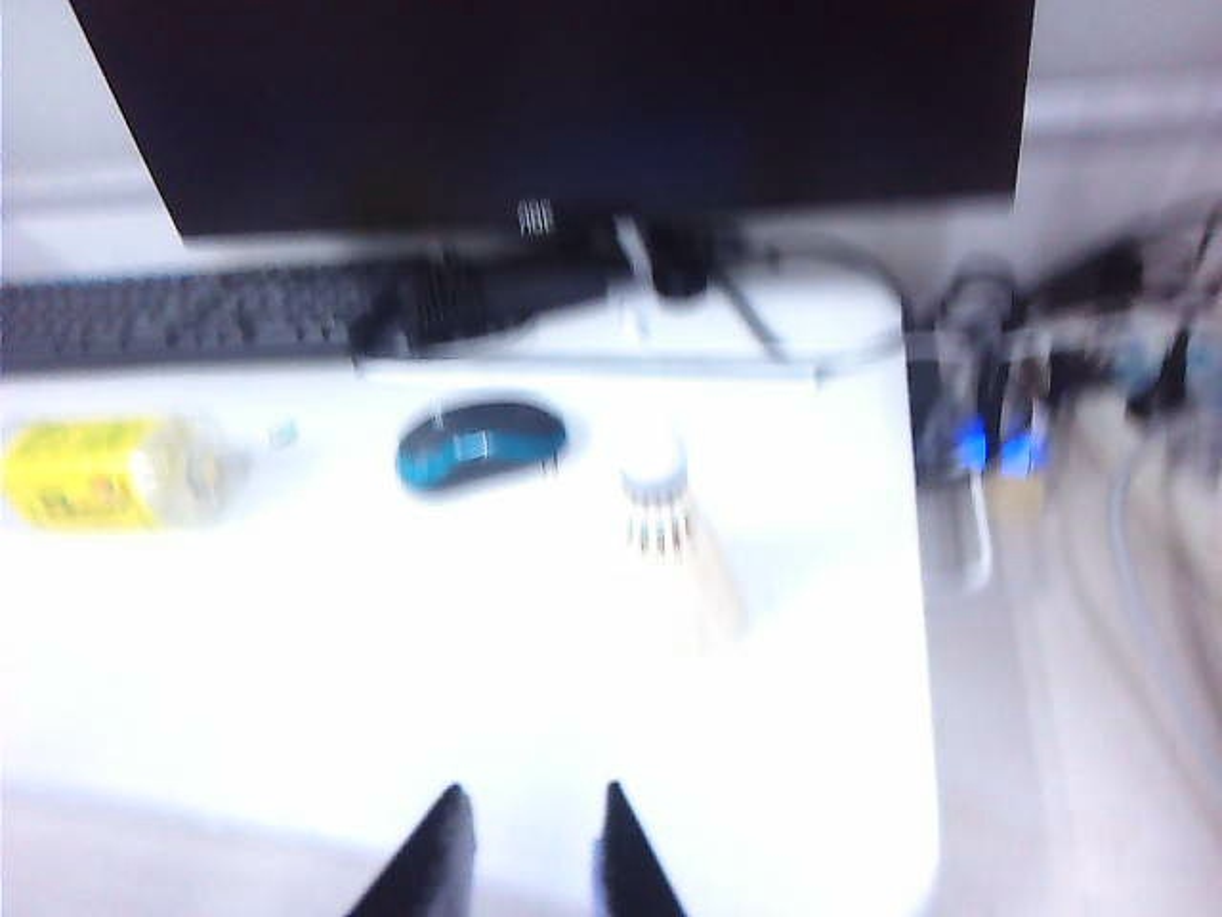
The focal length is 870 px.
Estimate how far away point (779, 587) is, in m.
0.391
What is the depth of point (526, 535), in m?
0.444
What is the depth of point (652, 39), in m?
0.454
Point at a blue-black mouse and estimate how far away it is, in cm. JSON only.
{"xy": [464, 444], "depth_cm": 46.3}
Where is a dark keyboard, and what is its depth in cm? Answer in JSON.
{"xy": [277, 314], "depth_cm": 63.1}
